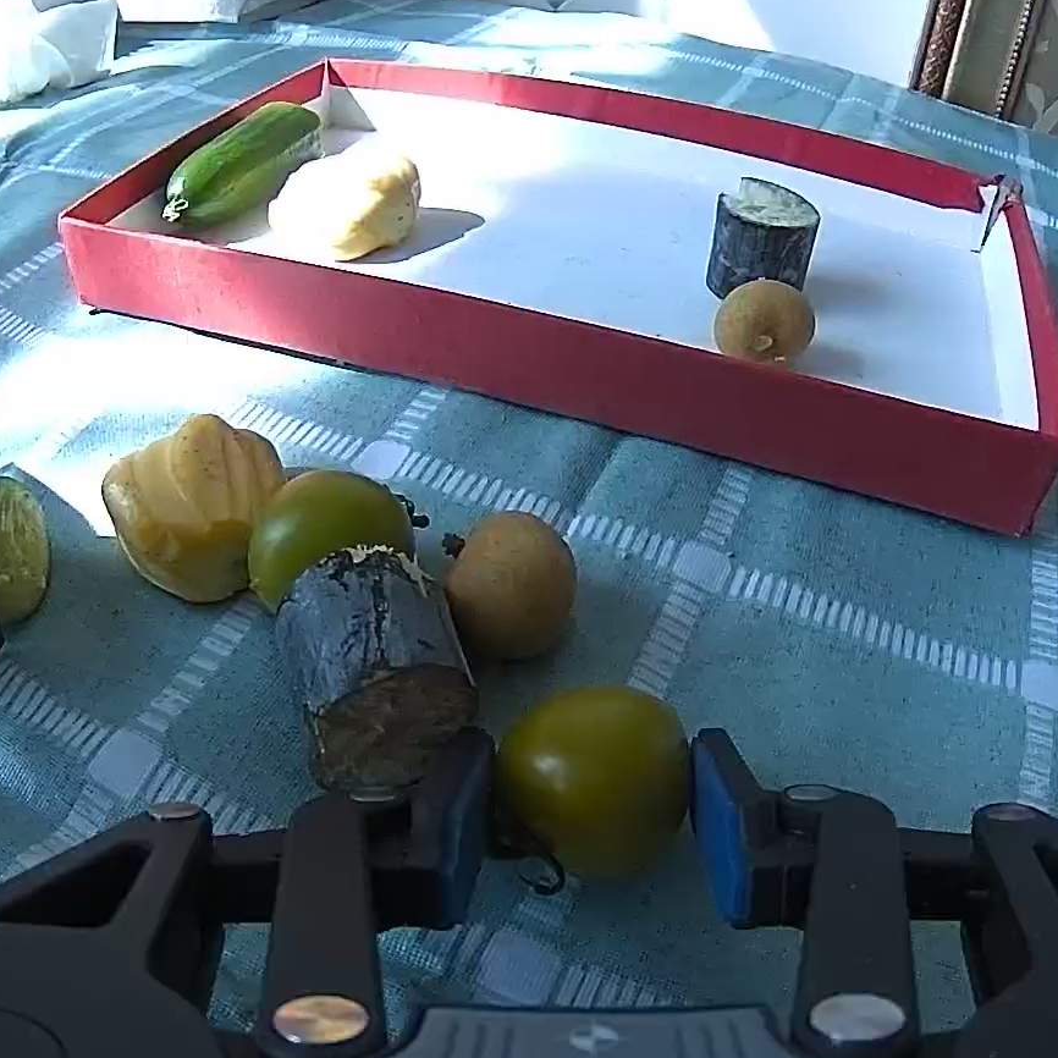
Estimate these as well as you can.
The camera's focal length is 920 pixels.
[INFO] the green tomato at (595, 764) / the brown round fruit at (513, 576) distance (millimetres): 59
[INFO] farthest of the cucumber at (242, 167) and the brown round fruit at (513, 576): cucumber
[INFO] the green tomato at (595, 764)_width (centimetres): 2.9
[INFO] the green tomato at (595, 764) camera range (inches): 5.2
